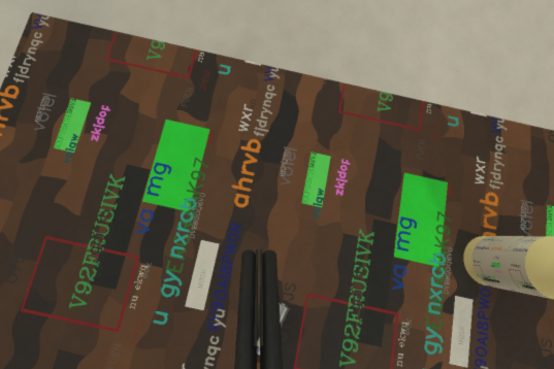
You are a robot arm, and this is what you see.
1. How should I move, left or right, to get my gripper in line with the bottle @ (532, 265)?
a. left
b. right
b. right
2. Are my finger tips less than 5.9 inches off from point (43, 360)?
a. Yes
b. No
b. No
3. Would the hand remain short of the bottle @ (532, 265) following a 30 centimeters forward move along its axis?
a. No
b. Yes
a. No
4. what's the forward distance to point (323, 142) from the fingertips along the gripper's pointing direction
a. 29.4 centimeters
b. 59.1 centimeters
a. 29.4 centimeters
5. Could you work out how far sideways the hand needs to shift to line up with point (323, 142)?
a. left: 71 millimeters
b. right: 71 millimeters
b. right: 71 millimeters
